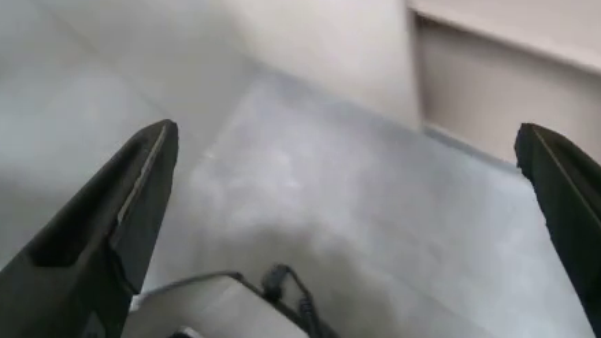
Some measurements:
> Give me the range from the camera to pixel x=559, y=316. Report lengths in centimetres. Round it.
71 centimeters
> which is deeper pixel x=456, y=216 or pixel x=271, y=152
pixel x=271, y=152
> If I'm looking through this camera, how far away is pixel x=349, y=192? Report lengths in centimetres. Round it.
91 centimeters
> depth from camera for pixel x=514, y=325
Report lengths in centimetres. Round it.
72 centimeters
